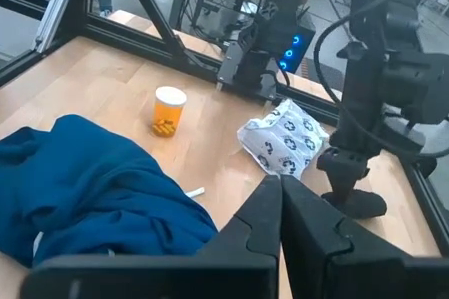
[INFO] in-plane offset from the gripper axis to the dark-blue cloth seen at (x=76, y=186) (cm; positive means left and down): (15.7, 8.1)
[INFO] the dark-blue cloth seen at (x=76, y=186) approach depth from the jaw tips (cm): 15.7
